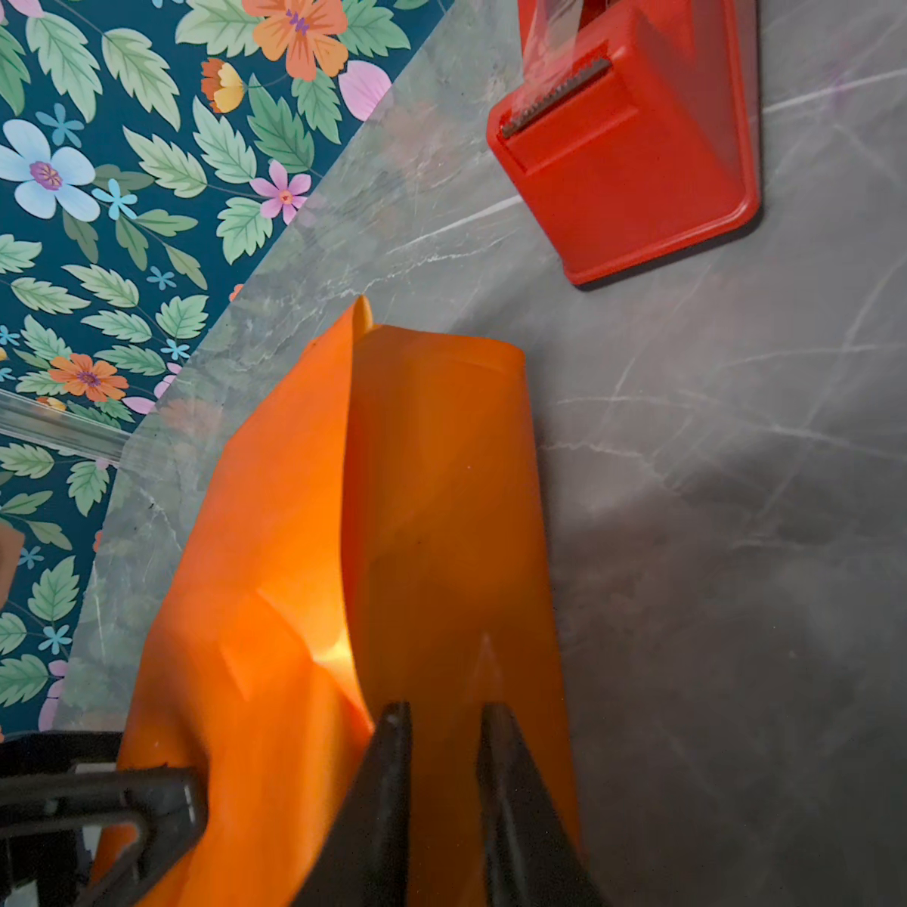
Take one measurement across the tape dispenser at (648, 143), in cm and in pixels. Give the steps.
Physical size ≈ 7.5 cm
Edges: (488, 143), (759, 143)
Size in pixels = 759 - 488 = 271 px
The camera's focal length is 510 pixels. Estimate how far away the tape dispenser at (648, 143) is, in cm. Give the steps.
Distance = focal length × physical size / size in pixels = 510 × 7.5 / 271 = 14.1 cm
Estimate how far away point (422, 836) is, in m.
0.093
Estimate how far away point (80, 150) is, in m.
0.453
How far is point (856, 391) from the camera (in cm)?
11.8
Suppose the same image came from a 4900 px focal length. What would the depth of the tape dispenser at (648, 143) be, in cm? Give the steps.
Distance = focal length × physical size / size in pixels = 4900 × 7.5 / 271 = 135.6 cm
